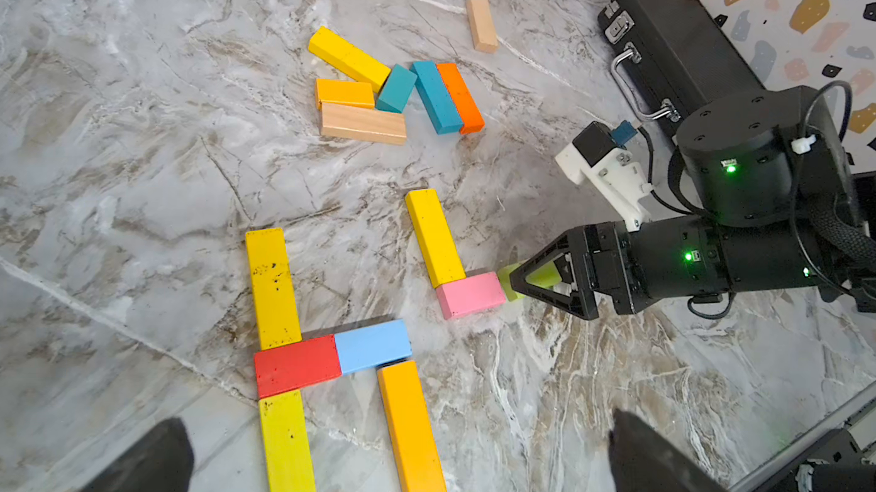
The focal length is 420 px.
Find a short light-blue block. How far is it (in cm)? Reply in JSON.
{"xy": [374, 345], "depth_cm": 33.4}
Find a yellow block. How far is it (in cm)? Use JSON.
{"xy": [420, 469], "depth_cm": 30.6}
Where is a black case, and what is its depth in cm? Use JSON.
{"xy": [692, 68], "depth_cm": 60.4}
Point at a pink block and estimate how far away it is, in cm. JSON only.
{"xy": [466, 296], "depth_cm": 38.0}
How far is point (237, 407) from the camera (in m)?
0.299
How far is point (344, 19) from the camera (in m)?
0.514
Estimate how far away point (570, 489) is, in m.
0.349
